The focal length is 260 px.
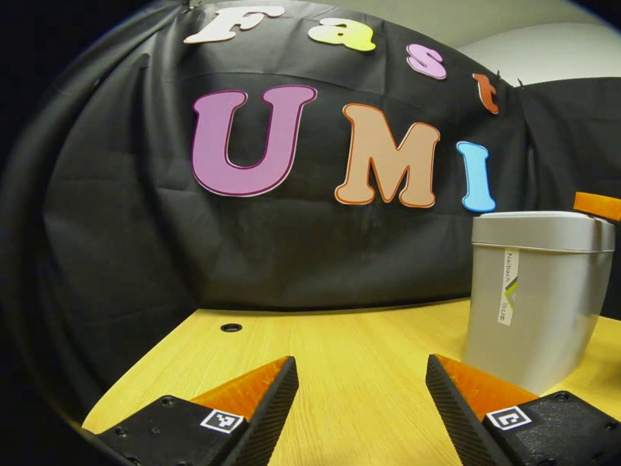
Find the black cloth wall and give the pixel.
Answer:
(133, 222)

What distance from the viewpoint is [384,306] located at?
2.143ft

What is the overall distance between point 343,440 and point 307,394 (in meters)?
0.108

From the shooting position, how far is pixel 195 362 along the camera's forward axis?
0.359 metres

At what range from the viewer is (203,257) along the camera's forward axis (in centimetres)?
57.2

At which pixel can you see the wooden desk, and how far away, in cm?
[345, 347], 42.7 cm

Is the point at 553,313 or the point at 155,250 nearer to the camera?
the point at 553,313

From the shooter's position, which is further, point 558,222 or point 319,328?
point 319,328

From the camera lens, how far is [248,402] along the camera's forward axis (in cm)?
8.5

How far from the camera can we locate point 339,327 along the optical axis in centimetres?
53.3

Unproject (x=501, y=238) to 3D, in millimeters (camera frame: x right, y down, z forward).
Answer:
(236, 3, 247)

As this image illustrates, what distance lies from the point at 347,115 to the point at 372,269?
1.548 ft

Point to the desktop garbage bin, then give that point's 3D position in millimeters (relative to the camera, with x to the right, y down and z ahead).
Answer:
(533,300), at (242, 81, 184)

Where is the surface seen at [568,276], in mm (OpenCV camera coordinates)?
(258, 43, 147)

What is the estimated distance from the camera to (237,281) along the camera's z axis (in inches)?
23.33

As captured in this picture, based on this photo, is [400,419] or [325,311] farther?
[325,311]

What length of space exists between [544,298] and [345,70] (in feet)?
2.572

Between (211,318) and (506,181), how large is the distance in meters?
1.102

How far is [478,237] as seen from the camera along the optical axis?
296mm

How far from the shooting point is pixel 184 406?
68 mm
